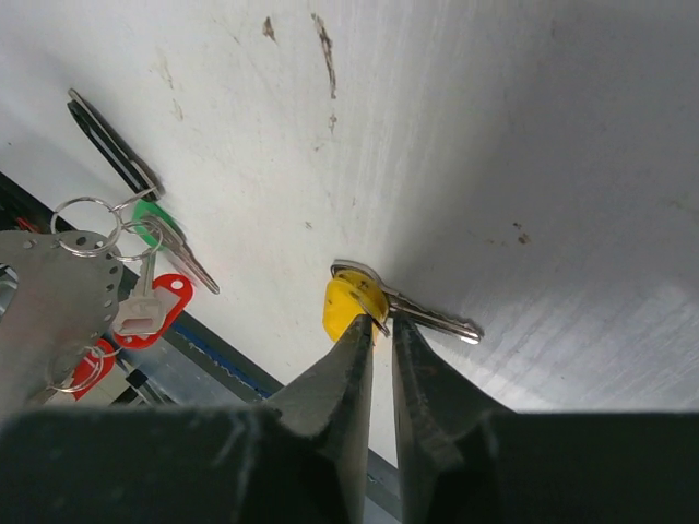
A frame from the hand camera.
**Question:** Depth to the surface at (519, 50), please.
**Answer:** The depth is 0.072 meters.

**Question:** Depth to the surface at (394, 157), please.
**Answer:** The depth is 0.106 meters.

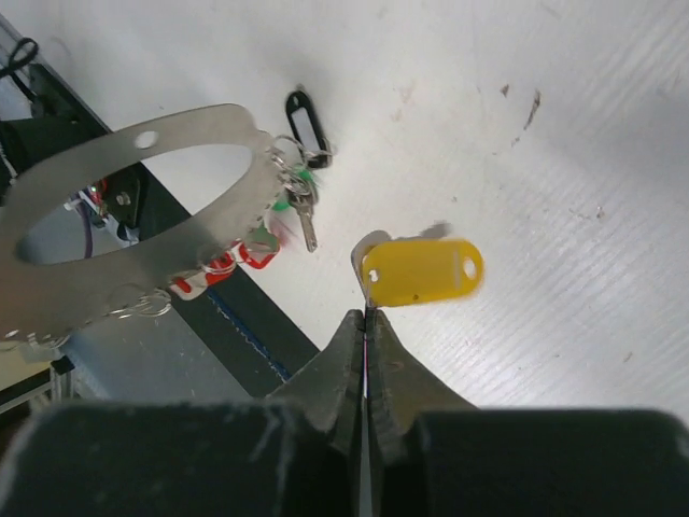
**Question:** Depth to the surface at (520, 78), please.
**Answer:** The depth is 0.206 meters.

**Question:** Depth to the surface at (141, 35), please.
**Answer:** The depth is 0.371 meters.

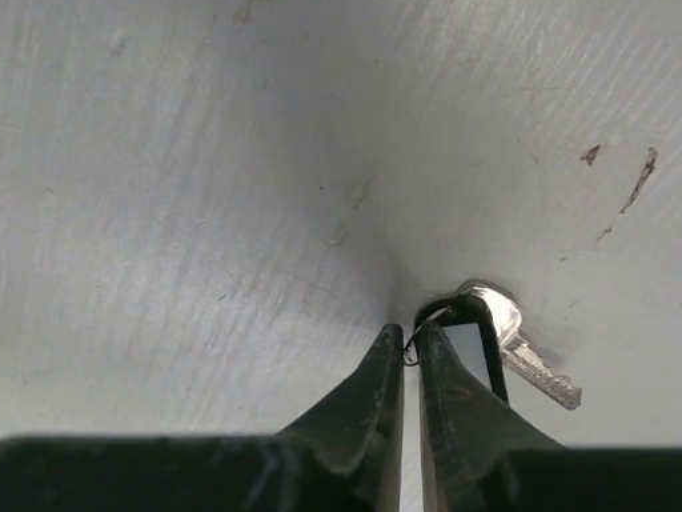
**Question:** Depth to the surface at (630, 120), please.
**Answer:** The depth is 0.121 meters.

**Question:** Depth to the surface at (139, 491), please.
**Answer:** The depth is 0.033 meters.

